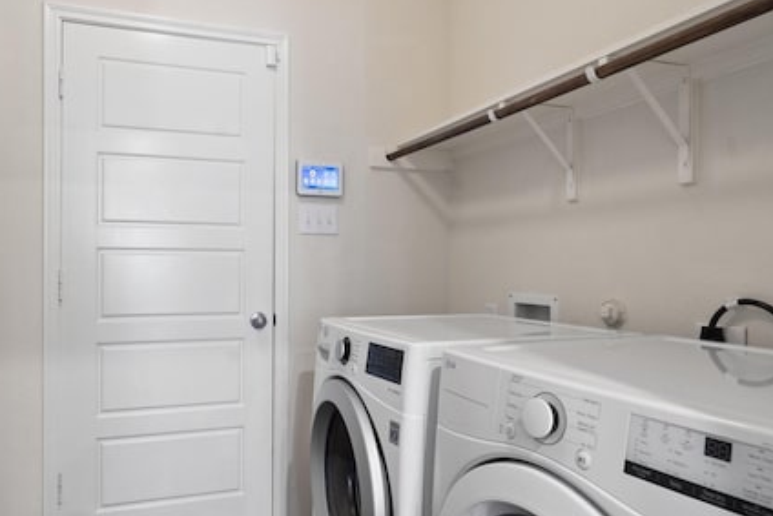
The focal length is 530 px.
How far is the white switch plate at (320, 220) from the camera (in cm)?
217.0
